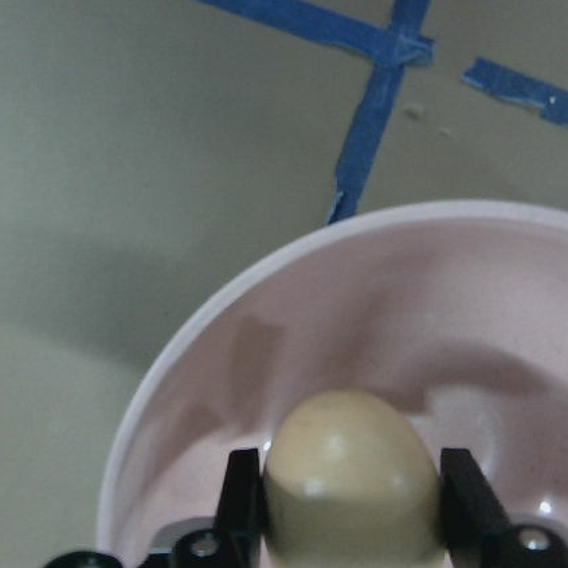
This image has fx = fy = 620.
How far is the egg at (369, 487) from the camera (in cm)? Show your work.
Actual size ≈ 4.0 cm
Opposite edges: (265, 487), (439, 487)
Size in pixels = 439 − 265 = 174 px
Distance from the camera = focal length × actual size / size in pixels = 620 × 4.0 / 174 = 14.3 cm
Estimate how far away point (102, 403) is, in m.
0.193
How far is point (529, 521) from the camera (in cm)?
12.0
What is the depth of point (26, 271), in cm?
18.8
